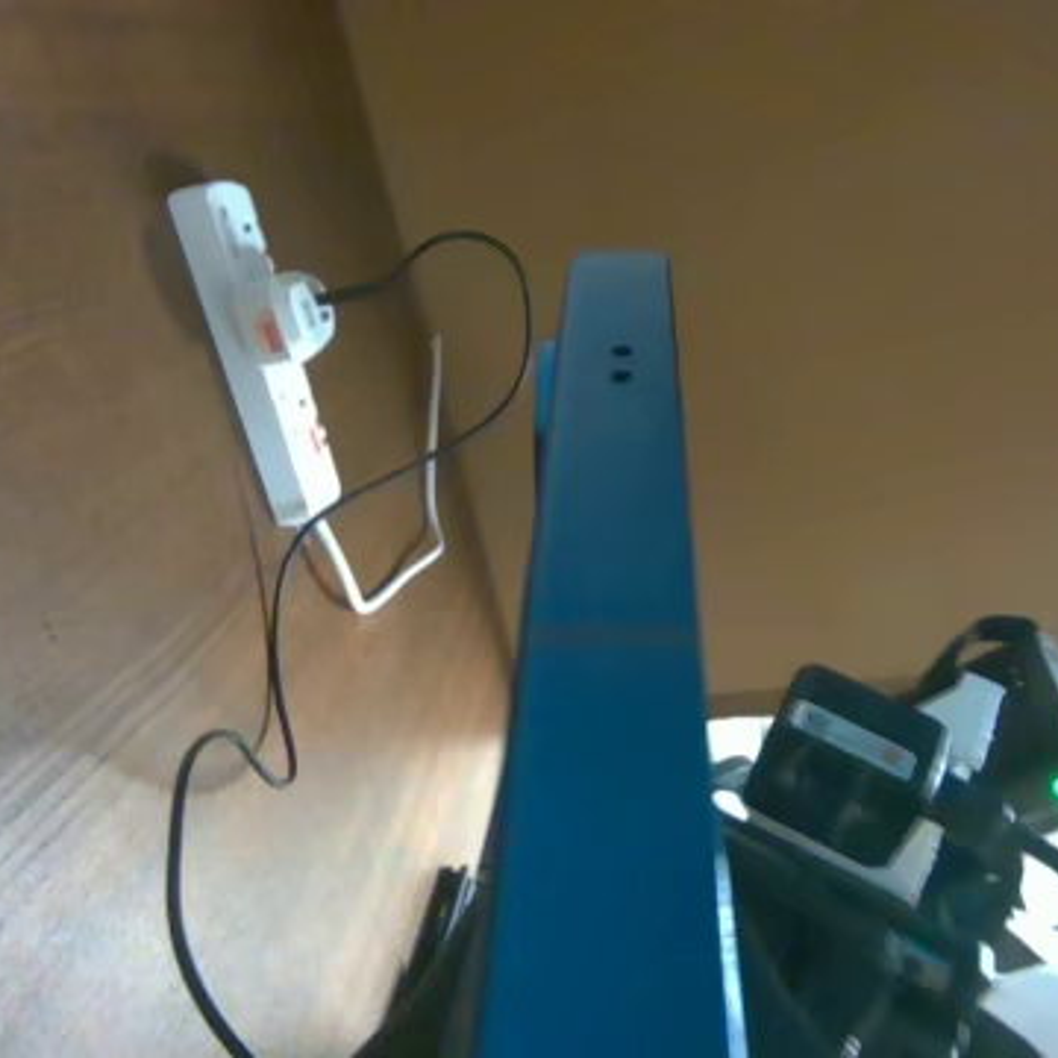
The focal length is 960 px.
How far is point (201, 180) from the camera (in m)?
0.57
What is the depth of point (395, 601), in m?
0.77
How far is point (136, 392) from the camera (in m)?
0.47
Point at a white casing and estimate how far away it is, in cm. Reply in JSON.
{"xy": [210, 207], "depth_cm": 53.1}
